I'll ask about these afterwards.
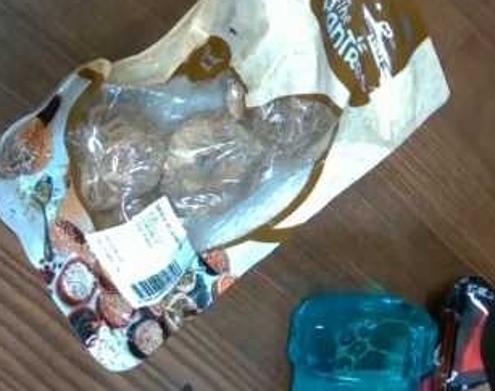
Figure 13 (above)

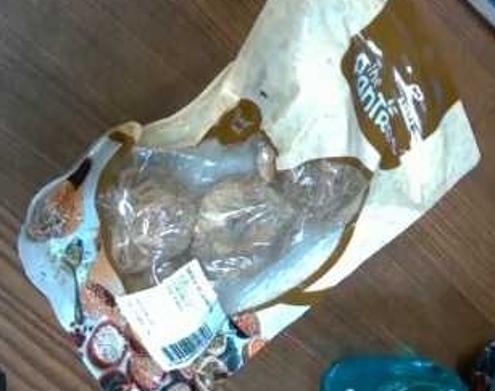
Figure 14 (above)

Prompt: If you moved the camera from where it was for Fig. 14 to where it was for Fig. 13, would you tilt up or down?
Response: Down.

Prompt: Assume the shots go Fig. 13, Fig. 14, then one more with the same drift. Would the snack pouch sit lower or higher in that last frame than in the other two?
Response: Lower.

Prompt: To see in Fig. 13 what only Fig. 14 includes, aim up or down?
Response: Up.

